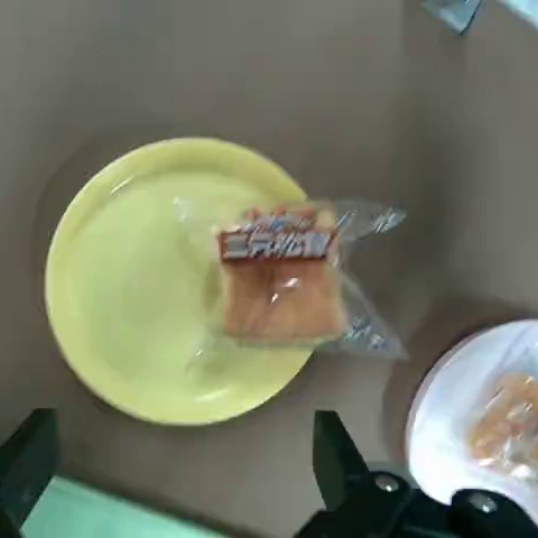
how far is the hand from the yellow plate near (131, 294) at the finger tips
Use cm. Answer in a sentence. From the end effector fingertips to the yellow plate near (131, 294) it is 14.5 centimetres.
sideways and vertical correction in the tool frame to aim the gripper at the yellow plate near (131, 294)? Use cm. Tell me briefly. Shift 4.7 centimetres left and 2.1 centimetres up.
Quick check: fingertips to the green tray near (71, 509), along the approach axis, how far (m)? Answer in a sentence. Along where the gripper points, the separation between its tips and the green tray near (71, 509) is 0.126 metres.
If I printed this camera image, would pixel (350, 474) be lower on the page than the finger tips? Yes.
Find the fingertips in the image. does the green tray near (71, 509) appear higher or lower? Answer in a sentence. In the image, the green tray near (71, 509) appears lower than the fingertips.
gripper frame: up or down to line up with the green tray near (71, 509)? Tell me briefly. The gripper should go down.
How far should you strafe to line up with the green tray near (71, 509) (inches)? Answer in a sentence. With respect to the gripper tips, the lateral displacement of the green tray near (71, 509) is 3.6 inches left.
